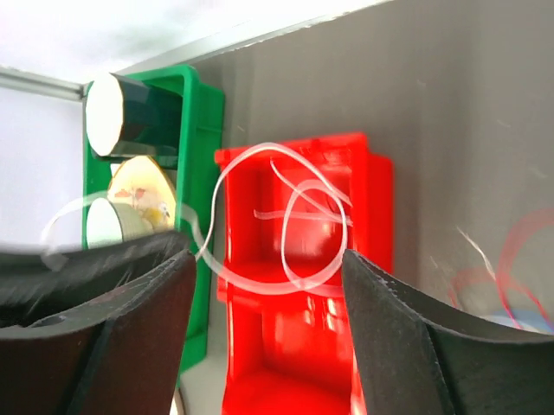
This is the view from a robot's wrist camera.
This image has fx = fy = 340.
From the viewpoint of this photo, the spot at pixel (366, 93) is 29.5 cm away.
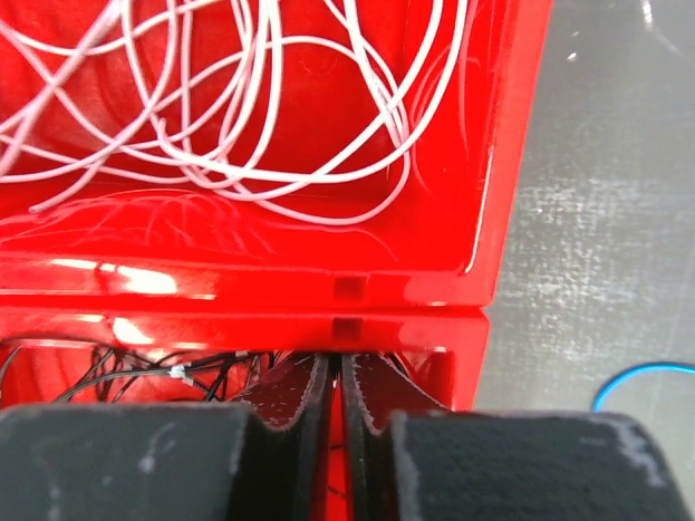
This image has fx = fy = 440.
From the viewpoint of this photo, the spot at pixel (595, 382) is 17.7 cm away.
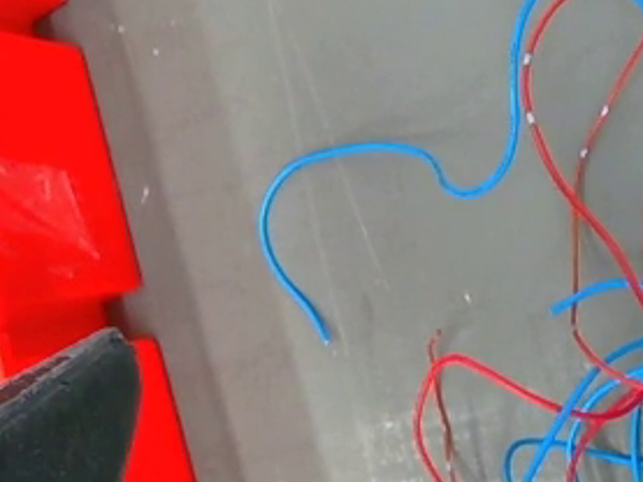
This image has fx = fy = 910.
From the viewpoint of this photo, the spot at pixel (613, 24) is 26.0 cm away.
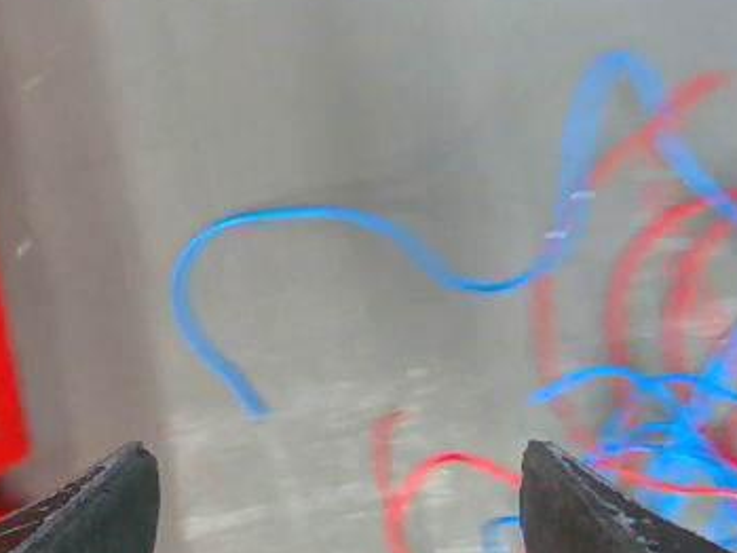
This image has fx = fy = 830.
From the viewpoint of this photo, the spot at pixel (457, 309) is 25.4 cm away.
